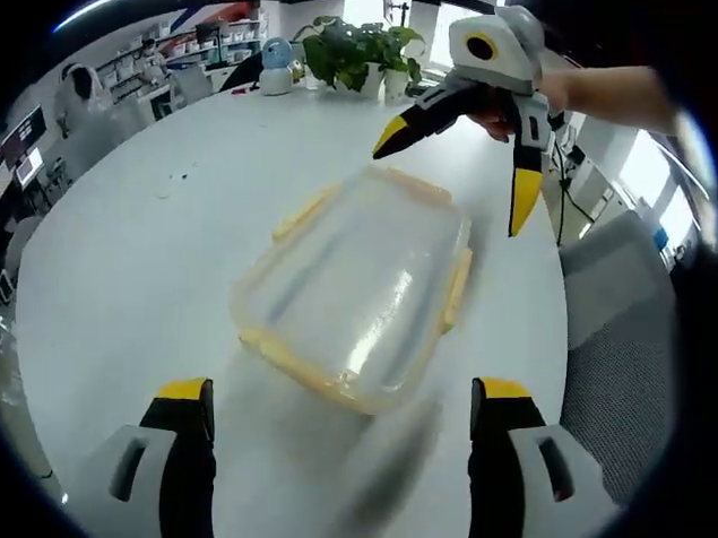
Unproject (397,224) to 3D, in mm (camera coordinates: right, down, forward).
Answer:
(43, -50, 262)

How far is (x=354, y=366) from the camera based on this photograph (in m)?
0.167

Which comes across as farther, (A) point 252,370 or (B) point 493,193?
(B) point 493,193

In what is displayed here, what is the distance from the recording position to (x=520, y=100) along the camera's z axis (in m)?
0.127

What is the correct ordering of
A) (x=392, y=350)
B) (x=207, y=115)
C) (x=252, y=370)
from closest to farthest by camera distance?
1. (x=252, y=370)
2. (x=392, y=350)
3. (x=207, y=115)

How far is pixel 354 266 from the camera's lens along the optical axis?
221 millimetres

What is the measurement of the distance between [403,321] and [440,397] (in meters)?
0.070

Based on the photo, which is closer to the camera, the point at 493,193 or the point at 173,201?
the point at 173,201

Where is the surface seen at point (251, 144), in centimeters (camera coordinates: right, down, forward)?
(-19.3, -22.7, 36.0)

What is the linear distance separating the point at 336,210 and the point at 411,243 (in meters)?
0.090

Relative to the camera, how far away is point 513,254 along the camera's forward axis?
261 mm

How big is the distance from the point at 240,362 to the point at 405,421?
0.427ft

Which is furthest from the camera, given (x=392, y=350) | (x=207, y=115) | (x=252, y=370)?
(x=207, y=115)

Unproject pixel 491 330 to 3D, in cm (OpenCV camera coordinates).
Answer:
(12.4, 5.7, 19.5)

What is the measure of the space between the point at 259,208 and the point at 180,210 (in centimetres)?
12.2

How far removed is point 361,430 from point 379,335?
76mm

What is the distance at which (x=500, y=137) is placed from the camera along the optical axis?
21.0 cm

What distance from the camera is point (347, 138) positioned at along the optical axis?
1.278ft

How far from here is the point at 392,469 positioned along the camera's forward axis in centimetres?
12.2

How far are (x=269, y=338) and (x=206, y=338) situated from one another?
57 millimetres

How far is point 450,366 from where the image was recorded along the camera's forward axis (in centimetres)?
17.2

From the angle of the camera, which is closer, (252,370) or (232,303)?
(252,370)

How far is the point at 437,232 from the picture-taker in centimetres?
26.3
